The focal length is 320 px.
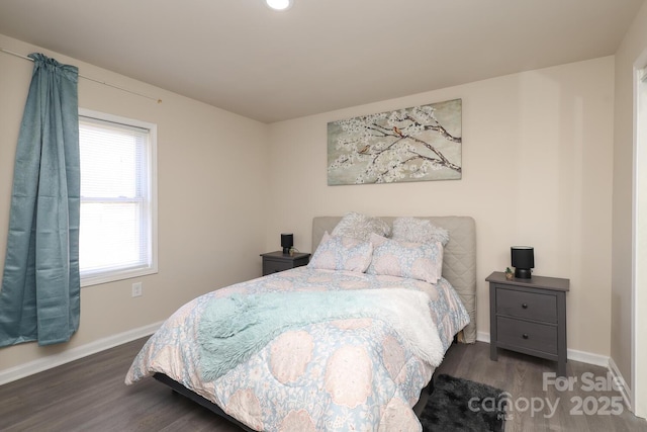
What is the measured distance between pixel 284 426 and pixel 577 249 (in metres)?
2.69

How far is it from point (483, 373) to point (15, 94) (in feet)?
13.5

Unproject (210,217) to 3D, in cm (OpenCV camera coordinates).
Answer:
(-134, 1, 380)

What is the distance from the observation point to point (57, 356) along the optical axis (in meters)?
2.59

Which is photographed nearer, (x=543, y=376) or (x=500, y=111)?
(x=543, y=376)

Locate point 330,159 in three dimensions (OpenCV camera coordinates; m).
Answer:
(0.08, -0.71, 3.97)

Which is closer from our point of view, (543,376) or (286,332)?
(286,332)

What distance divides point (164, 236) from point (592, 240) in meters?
3.93

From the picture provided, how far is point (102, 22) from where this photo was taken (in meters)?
2.14

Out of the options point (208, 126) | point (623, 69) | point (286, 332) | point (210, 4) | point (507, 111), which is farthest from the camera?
point (208, 126)

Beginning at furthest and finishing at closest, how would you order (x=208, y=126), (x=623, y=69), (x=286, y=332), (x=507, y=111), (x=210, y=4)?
(x=208, y=126) > (x=507, y=111) > (x=623, y=69) > (x=210, y=4) > (x=286, y=332)

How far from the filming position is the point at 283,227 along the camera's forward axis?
4445 millimetres

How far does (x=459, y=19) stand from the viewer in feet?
6.87

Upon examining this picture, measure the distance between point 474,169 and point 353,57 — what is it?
1.58m

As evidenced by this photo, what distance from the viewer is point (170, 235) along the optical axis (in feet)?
11.1

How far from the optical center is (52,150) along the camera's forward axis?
249cm

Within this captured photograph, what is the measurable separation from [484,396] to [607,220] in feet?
5.66

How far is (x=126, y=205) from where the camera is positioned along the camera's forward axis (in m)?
3.11

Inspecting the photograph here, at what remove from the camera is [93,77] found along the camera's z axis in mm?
2764

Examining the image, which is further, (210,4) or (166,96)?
(166,96)

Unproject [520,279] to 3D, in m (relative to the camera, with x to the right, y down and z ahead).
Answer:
(1.63, 0.53, 2.64)

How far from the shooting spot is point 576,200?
104 inches

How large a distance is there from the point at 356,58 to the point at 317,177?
5.72 ft
